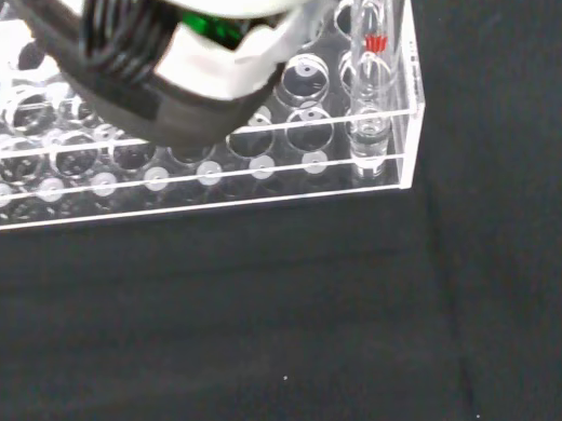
<question>Does the spot at column 364, row 209 fall at a range of less than 17 cm from the camera?</question>
<answer>No.</answer>
<question>What's the camera's distance to the spot at column 308, row 408? Reply in plain English.</question>
<answer>Somewhere near 26.4 cm.</answer>
<question>Using depth, how far is the spot at column 387, row 406 from the spot at column 187, row 325? Reply in plain English.</question>
<answer>I get 9.0 cm.</answer>
<question>How far is the spot at column 364, row 209 to the spot at column 403, row 209? Reply in plain English.</question>
<answer>1.7 cm or so.</answer>
